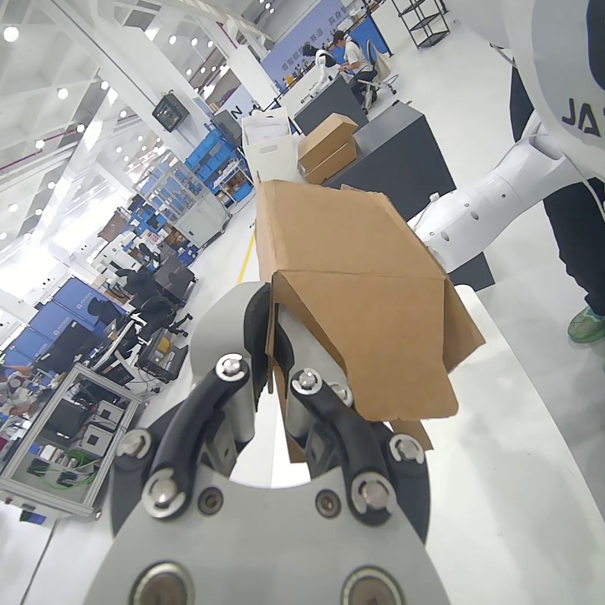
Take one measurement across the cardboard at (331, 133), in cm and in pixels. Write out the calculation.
Real size ≈ 23.2 cm
Opposite edges: (299, 160), (350, 119)
Apparent size = √((350 − 299)² + (160 − 119)²) = 65 px
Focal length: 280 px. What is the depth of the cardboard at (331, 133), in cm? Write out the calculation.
Depth = focal length × real size / apparent size = 280 × 23.2 / 65 = 99.9 cm
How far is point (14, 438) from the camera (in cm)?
261.0
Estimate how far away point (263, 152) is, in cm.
111.6
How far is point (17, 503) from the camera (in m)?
2.209
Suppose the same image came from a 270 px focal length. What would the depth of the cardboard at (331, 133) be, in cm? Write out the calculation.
Depth = focal length × real size / apparent size = 270 × 23.2 / 65 = 96.4 cm
